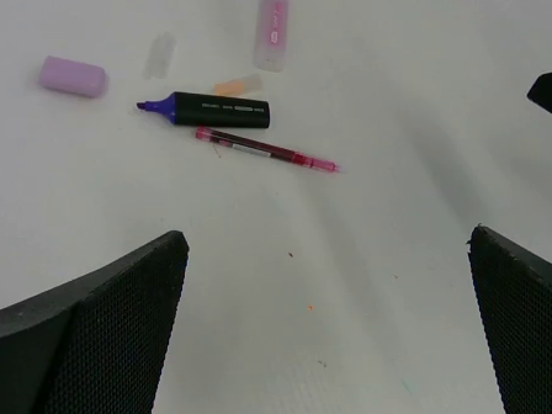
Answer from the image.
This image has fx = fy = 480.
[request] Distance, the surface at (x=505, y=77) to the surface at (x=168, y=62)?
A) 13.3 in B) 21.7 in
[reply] A
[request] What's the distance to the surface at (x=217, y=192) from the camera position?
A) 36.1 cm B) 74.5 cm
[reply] A
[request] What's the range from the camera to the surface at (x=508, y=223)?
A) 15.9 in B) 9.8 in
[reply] A
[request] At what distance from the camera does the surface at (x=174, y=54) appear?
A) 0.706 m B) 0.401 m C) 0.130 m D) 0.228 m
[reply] B
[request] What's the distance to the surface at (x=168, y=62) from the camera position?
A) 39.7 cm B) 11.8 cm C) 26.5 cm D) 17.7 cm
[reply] A
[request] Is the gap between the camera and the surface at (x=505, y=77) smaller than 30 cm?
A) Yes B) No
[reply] B
